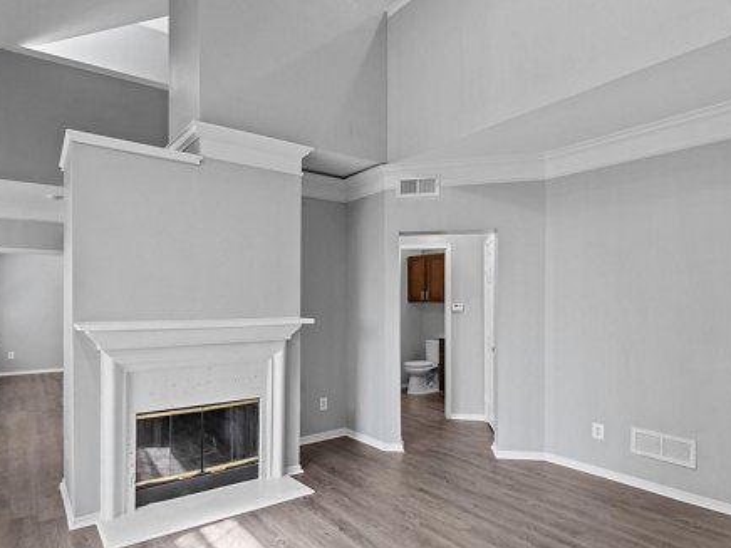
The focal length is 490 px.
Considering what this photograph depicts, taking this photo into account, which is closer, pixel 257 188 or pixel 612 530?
pixel 612 530

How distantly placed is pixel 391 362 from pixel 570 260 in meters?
1.77

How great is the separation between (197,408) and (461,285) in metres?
3.48

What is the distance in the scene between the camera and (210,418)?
345 cm

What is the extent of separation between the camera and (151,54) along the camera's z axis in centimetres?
602

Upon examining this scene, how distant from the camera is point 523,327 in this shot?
4355 millimetres

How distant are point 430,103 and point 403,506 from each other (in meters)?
3.07

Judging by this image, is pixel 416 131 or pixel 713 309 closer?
pixel 713 309

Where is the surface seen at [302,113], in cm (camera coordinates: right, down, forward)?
(-52, -130, 400)

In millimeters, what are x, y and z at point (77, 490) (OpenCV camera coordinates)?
(-1799, 1353, 2868)

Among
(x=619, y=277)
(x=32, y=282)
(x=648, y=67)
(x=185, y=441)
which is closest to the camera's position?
(x=648, y=67)

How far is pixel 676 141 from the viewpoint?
3.61 m

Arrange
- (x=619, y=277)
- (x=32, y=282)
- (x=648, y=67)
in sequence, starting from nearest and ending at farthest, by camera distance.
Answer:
1. (x=648, y=67)
2. (x=619, y=277)
3. (x=32, y=282)

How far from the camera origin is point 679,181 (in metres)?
3.62

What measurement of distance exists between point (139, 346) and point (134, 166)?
118 cm

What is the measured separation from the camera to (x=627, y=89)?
3.04 meters

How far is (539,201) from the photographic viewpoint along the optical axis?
438 cm

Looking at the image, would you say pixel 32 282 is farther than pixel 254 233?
Yes

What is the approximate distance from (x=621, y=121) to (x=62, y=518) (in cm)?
457

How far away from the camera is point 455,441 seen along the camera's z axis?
4803 millimetres

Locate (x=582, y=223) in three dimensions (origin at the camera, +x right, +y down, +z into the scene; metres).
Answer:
(1.75, -0.40, 4.14)

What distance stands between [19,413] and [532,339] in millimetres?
5974

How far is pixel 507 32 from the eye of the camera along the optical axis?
3.42 metres
